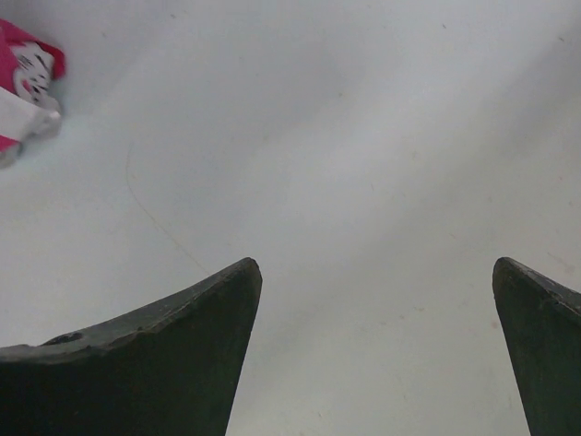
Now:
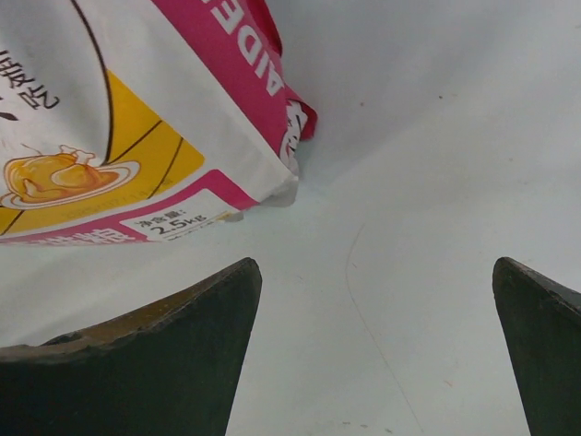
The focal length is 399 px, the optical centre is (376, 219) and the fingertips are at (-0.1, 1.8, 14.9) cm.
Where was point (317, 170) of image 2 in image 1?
[77, 104]
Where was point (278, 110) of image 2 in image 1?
out of view
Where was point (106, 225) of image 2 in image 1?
out of view
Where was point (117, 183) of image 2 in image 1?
out of view
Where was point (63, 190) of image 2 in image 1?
out of view
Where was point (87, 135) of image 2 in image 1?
out of view
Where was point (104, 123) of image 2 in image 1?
out of view
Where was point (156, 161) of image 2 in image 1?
out of view
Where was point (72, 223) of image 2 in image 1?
out of view
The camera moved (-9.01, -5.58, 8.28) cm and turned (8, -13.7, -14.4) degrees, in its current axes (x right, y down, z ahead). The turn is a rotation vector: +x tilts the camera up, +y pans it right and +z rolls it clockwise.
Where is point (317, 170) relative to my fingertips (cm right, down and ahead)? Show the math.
Same point in image 1: (77, 104)
Lens distortion: small
With the camera's turn undone = (77, 104) rotated by (-8, 13.7, 14.4) degrees = (236, 124)
Shift in x = 236 - 317 = -81 px
Pixels from centre = 236 - 376 = -140 px
Depth = (focal length × move right - pixels from centre × move ahead) / shift = (399 × (-9.01) - (-140) × 8.28) / (-81) = (-3594.99 - (-1159.2)) / (-81) = -2435.79 / (-81) = 30.1 cm
Right of the camera = (x - centre x) × depth / focal length = (317 - 376) × 30.1 / 399 = -4.5 cm
Down from the camera = (y - centre y) × depth / focal length = (170 - 219) × 30.1 / 399 = -3.7 cm
From the fingertips = (right, down, depth) - fingertips = (-4.5, -3.7, 30.1) - (-0.1, 1.8, 14.9) = (-4.4, -5.5, 15.2) cm
Would closing now pinch that exact spot? no
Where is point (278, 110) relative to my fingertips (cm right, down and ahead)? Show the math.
Same point in image 1: out of view, so can't triangulate
Estimated depth ≈ 23.4 cm
Right of the camera = (x - centre x) × depth / focal length = (278 - 376) × 23.4 / 399 = -5.7 cm
Down from the camera = (y - centre y) × depth / focal length = (110 - 219) × 23.4 / 399 = -6.4 cm
From the fingertips = (right, down, depth) - fingertips = (-5.7, -6.4, 23.4) - (-0.1, 1.8, 14.9) = (-5.6, -8.2, 8.5) cm
Would closing now pinch that exact spot? no
